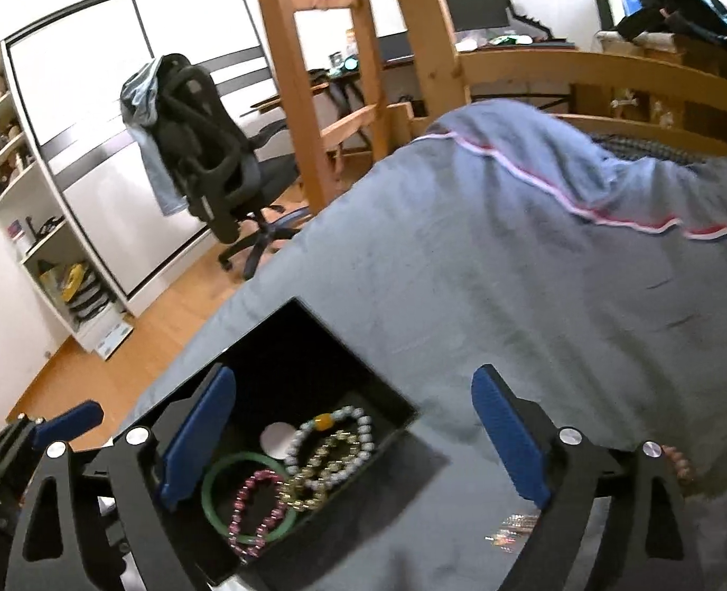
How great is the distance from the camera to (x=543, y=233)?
0.303 meters

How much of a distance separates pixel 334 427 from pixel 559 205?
1.102 ft

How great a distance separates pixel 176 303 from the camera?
62.74 inches

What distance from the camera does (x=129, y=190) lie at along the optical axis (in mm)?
1472

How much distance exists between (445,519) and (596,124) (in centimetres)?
71.9

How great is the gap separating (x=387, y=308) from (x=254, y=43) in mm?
2650

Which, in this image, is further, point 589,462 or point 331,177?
point 331,177

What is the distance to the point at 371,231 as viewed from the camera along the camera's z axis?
1.065 ft

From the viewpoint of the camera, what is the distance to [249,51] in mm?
1865

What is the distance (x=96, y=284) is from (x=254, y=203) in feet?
4.230

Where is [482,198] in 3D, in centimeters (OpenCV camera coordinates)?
(12.7, -10.2, 32.2)

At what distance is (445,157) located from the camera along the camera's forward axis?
1.165ft

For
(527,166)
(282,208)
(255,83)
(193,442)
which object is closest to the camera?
(193,442)

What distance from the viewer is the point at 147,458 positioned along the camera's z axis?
0.062 metres

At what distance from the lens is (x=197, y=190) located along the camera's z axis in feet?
3.846

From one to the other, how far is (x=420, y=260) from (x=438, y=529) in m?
0.227

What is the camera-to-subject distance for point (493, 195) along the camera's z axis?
12.75 inches

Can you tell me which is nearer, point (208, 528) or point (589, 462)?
point (589, 462)

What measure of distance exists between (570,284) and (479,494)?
0.198 metres

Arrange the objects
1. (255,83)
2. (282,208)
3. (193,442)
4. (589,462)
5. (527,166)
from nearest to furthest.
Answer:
(589,462) < (193,442) < (527,166) < (282,208) < (255,83)

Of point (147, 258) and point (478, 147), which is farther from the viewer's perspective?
point (147, 258)

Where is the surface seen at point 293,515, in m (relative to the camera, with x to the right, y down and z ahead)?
(-0.049, 0.158, 0.192)

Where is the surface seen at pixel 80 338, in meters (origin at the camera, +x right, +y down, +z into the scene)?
(-1.729, 0.280, 1.435)
